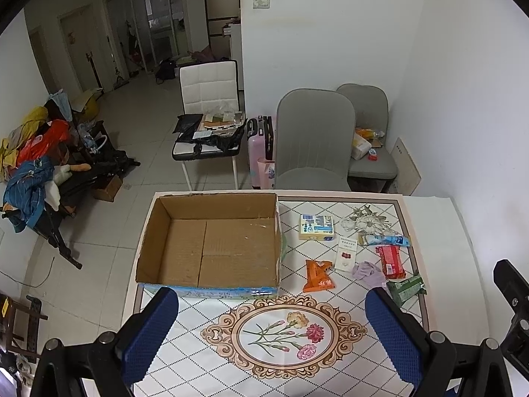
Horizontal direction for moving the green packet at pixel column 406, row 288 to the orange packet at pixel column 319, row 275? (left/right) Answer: Left.
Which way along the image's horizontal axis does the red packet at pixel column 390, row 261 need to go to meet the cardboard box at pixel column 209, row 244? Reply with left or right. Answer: Left.
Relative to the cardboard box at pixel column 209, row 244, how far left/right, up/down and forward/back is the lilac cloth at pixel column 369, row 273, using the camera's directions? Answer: 44.3 centimetres right / 8.1 centimetres down / 4.0 centimetres back.
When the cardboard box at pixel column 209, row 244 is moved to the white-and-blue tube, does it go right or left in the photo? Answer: Right.
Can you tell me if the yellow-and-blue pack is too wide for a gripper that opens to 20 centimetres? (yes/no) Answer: No.
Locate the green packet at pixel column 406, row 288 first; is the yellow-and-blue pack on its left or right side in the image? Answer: Left.
